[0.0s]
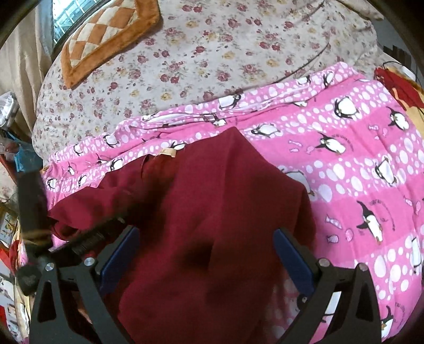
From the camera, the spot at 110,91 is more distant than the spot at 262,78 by 7.6 cm.
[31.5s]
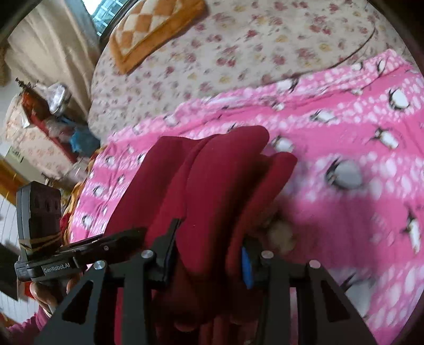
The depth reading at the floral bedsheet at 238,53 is 29.1 cm.
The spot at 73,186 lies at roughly 128.6 cm from the camera.
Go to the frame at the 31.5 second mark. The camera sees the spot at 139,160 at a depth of 57.8 cm.
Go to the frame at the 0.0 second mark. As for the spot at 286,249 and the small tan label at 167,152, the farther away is the small tan label at 167,152.
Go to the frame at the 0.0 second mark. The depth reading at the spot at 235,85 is 29.9 cm.
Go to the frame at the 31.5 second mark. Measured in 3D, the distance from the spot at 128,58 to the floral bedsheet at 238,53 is 37.9 cm.
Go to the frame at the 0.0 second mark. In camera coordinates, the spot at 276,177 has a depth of 14.4 cm.
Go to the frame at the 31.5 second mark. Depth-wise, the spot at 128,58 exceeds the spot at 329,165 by 23.7 cm.
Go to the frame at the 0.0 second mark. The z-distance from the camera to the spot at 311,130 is 23.0 cm.
